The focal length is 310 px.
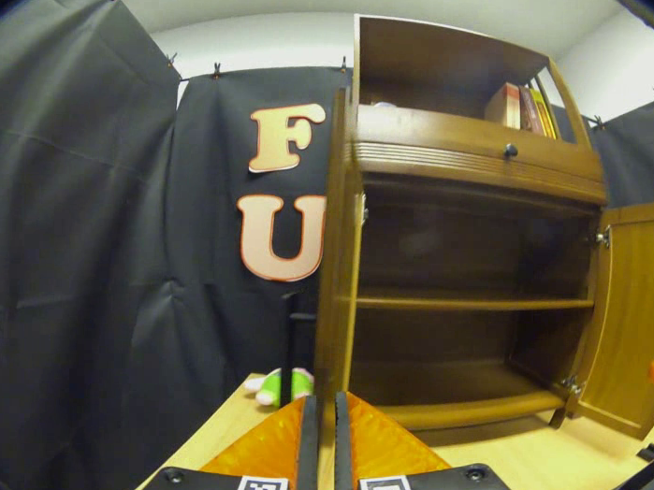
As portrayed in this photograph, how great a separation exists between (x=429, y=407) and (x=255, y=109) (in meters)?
1.250

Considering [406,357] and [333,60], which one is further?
[333,60]

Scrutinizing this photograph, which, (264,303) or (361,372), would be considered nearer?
(361,372)

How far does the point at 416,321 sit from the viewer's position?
2.700 feet

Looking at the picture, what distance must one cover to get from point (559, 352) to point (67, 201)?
132.3 centimetres

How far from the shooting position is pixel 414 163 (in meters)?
0.491

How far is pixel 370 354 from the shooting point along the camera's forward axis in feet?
2.690

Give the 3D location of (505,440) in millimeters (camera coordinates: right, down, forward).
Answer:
(421, 505, 455)

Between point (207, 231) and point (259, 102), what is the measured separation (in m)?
0.623

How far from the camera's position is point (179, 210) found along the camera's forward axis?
97.8 cm

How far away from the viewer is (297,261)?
990 mm

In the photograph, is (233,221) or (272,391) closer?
(272,391)

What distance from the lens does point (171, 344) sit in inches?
34.48

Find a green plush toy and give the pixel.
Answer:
(300, 383)

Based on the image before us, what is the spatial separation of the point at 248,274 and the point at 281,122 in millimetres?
653

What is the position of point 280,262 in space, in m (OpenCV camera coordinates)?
(-0.157, 0.066, 0.995)

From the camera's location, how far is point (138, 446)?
24.16 inches

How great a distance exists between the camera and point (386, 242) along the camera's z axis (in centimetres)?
82.7
